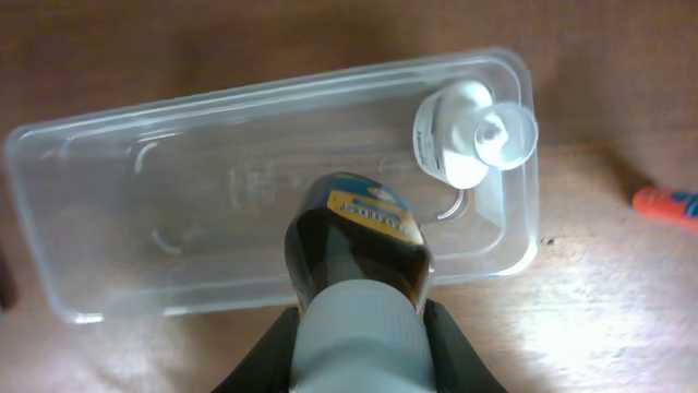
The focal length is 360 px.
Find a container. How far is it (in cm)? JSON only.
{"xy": [158, 186], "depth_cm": 32.3}
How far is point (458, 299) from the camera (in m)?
0.324
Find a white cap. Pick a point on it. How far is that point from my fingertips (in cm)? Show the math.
Where the fingertips would meet: at (345, 325), depth ≈ 9.5 cm
White cap: at (362, 353), depth ≈ 7.0 cm
Forward = object depth − fingertip depth = 7.0 − 9.5 = -2.5 cm
Right of the fingertips ≈ 0.4 cm
Down from the fingertips ≈ -0.4 cm
Straight-line distance = √(forward² + right² + down²) = √((-2.5)² + 0.4² + (-0.4)²) = 2.6 cm
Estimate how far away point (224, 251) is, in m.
0.330
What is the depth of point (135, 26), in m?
0.300
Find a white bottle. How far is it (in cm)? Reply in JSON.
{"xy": [476, 134], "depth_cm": 16.6}
